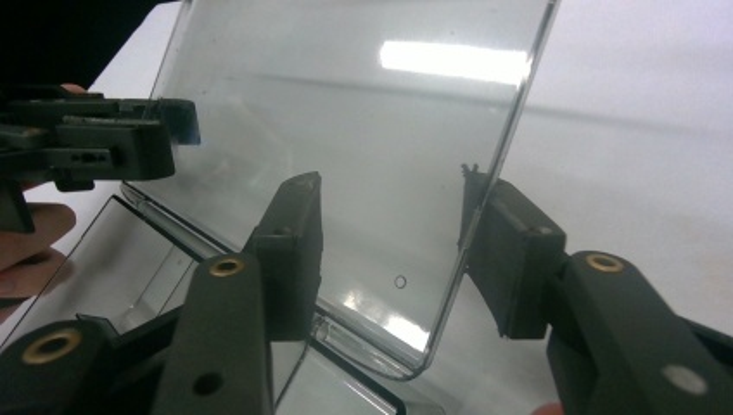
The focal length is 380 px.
I want to know how far the spot at pixel (18, 154) is from the camera. Tell me briefly.
Answer:
The spot at pixel (18, 154) lies at roughly 14.4 centimeters from the camera.
I want to know how far the spot at pixel (678, 187) is from the camera. Tell me briefly.
Answer:
The spot at pixel (678, 187) lies at roughly 11.4 centimeters from the camera.
I want to know how far the spot at pixel (694, 242) is from the camera. Tell me briefly.
Answer:
The spot at pixel (694, 242) lies at roughly 10.6 centimeters from the camera.
I want to know how far the spot at pixel (564, 56) is from the camera. Tell me briefly.
Answer:
The spot at pixel (564, 56) lies at roughly 15.4 centimeters from the camera.
